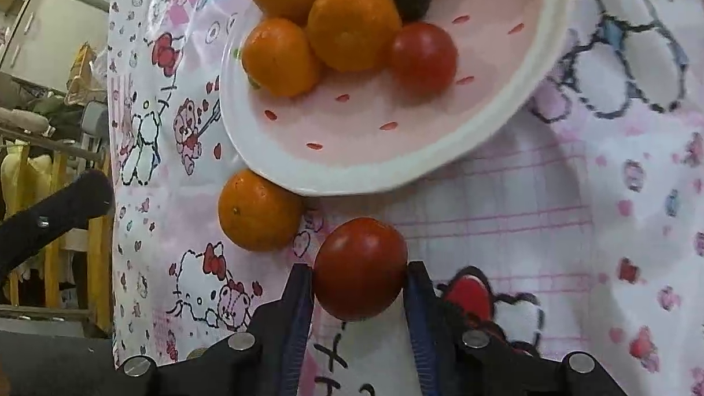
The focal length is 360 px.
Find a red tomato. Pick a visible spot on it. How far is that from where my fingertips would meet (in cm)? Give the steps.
Where the fingertips would meet: at (361, 282), depth ≈ 12.9 cm
Red tomato: at (361, 261), depth ≈ 11.2 cm
Forward = object depth − fingertip depth = 11.2 − 12.9 = -1.7 cm
Right of the fingertips ≈ 0.0 cm
Down from the fingertips ≈ -1.2 cm
Distance = √(forward² + right² + down²) = √((-1.7)² + 0.0² + (-1.2)²) = 2.1 cm
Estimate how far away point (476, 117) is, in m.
0.119
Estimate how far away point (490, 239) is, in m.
0.125
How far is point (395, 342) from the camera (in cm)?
13.6
